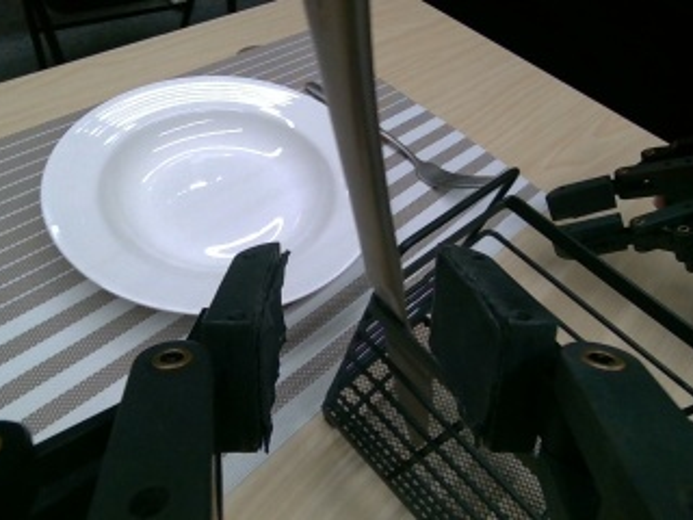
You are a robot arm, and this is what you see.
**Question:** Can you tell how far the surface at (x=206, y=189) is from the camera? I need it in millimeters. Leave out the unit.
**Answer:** 323

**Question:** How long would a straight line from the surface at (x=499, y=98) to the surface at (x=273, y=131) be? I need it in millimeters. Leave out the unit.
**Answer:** 243

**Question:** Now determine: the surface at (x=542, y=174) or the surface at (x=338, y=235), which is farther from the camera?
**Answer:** surface at (x=542, y=174)

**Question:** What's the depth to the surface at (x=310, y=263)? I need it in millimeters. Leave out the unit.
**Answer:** 275

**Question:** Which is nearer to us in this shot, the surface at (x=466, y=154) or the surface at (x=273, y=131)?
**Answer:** surface at (x=273, y=131)

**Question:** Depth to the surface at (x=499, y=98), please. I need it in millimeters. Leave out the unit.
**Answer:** 469

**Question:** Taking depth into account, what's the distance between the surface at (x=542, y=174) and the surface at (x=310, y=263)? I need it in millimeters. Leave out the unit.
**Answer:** 243

